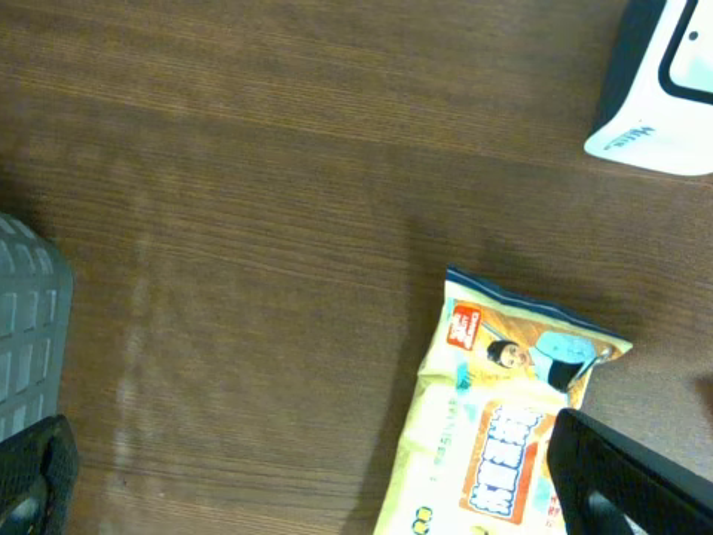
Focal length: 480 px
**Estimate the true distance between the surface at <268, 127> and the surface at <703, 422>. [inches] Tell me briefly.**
Straight line: 14.8 in.

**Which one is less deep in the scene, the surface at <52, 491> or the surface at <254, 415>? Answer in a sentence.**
The surface at <52, 491> is the nearer one.

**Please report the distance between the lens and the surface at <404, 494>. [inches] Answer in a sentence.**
That's 13.0 in.

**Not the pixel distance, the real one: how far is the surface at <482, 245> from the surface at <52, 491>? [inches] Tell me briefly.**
About 12.3 in, straight-line.

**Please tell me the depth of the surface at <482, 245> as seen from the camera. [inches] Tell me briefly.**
Roughly 13.9 in from the viewpoint.

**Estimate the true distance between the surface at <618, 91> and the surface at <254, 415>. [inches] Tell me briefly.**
~12.8 in

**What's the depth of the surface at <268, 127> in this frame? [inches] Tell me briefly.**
About 13.7 in from the camera.

